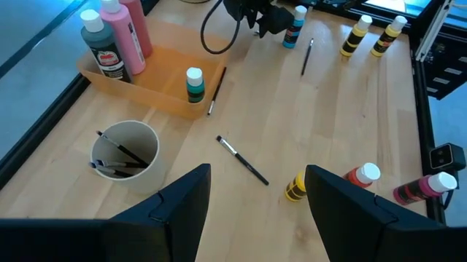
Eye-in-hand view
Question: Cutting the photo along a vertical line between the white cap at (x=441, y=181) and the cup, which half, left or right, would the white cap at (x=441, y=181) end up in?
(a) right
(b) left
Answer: a

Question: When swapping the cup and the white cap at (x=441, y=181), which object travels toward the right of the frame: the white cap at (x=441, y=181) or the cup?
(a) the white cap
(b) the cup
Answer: b

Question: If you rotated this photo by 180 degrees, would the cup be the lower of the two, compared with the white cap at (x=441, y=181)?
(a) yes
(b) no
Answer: a

